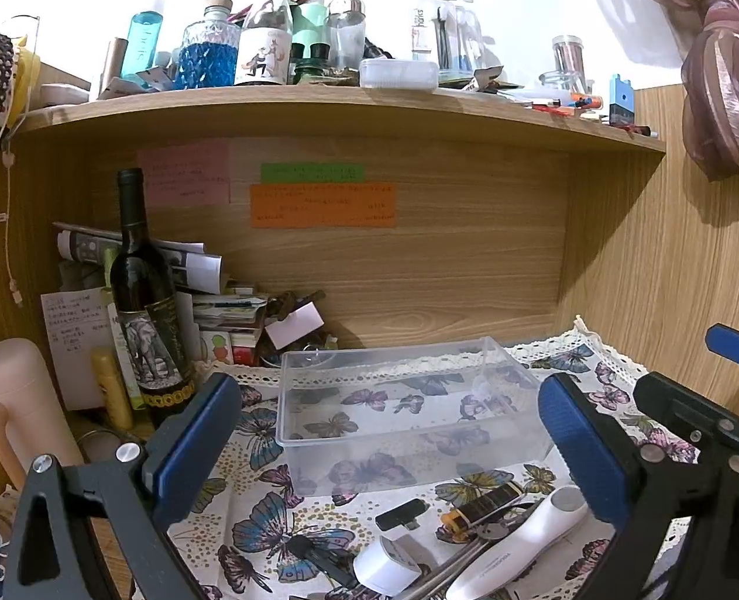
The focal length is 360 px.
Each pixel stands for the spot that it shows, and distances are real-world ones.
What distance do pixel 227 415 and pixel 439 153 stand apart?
0.488 metres

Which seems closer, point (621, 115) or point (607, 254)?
point (621, 115)

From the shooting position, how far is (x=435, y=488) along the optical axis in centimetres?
30.0

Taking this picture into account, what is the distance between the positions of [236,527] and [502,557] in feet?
0.682

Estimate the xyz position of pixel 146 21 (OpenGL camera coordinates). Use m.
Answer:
(-0.272, 0.317, -0.263)

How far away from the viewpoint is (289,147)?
45.2cm

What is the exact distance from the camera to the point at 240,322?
0.400 meters

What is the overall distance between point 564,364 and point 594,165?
0.327 metres

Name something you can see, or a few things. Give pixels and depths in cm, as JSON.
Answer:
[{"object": "wine bottle", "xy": [148, 305], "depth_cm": 29.8}, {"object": "white plug adapter", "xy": [391, 566], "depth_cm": 18.0}, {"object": "butterfly cloth", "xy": [274, 534], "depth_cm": 24.3}, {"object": "black clip", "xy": [326, 560], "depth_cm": 21.1}, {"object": "shelf", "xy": [332, 100], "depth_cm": 25.3}, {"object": "metal rod", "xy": [437, 578], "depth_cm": 19.8}]

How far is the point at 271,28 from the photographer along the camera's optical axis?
247mm

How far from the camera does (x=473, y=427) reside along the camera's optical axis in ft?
0.949

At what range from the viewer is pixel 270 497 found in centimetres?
27.9

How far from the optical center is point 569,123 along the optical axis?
291mm

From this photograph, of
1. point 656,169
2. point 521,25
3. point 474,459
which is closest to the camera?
point 474,459

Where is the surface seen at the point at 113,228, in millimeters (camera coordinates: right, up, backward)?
(-386, 97, -431)

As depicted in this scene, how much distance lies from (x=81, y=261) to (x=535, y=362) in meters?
0.647

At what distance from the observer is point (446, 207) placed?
0.521 metres

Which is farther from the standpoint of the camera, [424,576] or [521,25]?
[521,25]
